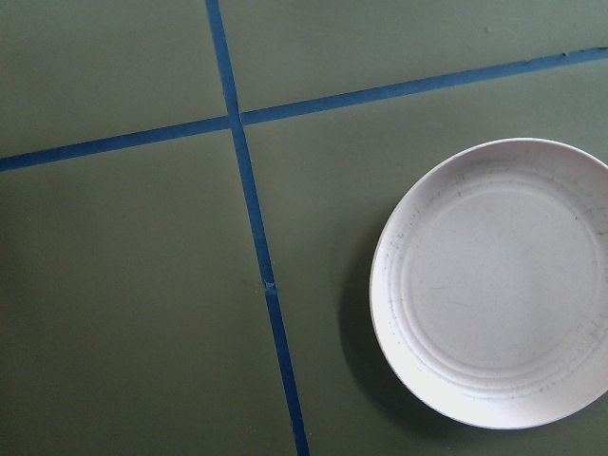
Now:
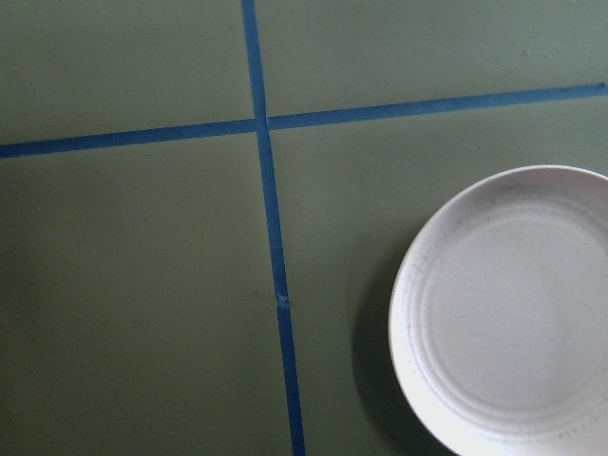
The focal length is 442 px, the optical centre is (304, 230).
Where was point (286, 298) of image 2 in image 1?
[273, 284]
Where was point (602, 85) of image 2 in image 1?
[563, 55]
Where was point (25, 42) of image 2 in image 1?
out of view
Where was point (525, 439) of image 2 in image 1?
[507, 396]
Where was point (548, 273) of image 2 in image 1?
[520, 240]
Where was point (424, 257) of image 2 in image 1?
[400, 235]
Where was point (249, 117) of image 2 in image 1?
[222, 114]
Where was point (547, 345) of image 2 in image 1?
[523, 307]
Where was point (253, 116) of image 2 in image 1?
[226, 113]
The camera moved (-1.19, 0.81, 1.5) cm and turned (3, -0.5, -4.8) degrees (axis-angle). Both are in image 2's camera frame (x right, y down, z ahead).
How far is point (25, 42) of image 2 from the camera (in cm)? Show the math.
Same point in image 1: out of view, so can't triangulate
Depth ~ 31.9 cm
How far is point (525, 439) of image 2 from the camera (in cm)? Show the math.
Same point in image 1: (507, 396)
Lens distortion: small
With the camera's turn undone = (507, 396) rotated by (-3, 0.5, 4.8) degrees = (500, 441)
Shift in x = 500 - 525 = -25 px
Pixels from centre = 500 - 304 = 196 px
Depth = (focal length * move right - pixels from centre * move ahead) / shift = (442 * (-1.19) - 196 * 1.5) / (-25) = (-525.98 - 294) / (-25) = -819.98 / (-25) = 32.8 cm
